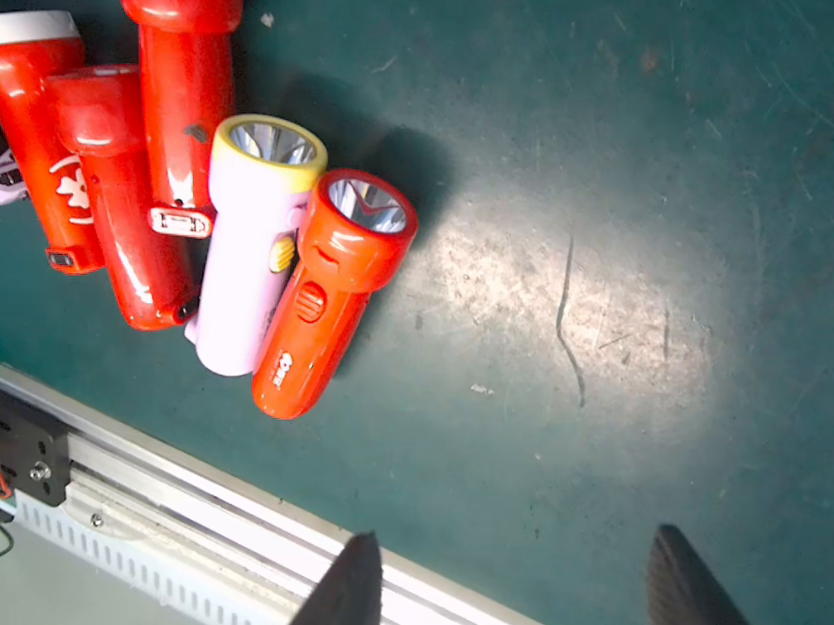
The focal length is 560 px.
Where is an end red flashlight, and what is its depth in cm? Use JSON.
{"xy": [358, 228], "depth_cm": 22.2}
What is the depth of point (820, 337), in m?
0.23
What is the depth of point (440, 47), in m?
0.23
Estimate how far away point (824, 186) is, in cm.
20.9
